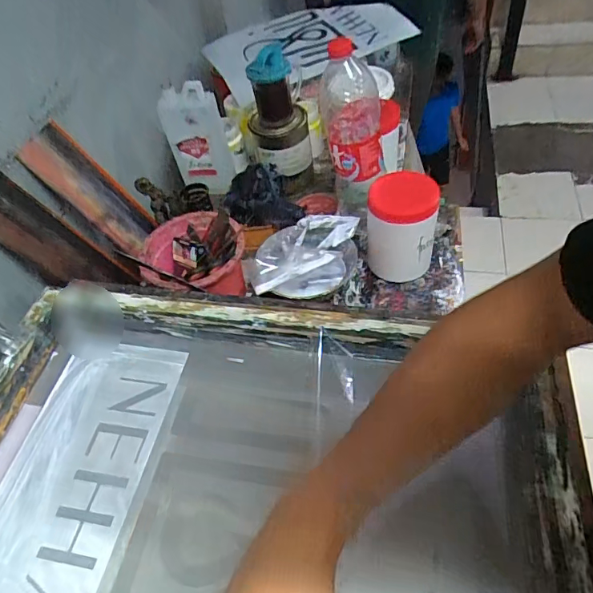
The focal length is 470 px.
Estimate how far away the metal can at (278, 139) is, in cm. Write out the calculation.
Endpoints: (293, 103), (293, 176)
Real size ≈ 13.7 cm
Size in the image = 176 - 103 = 73 px
Distance = focal length · real size / size in the image = 470 · 13.7 / 73 = 88.2 cm
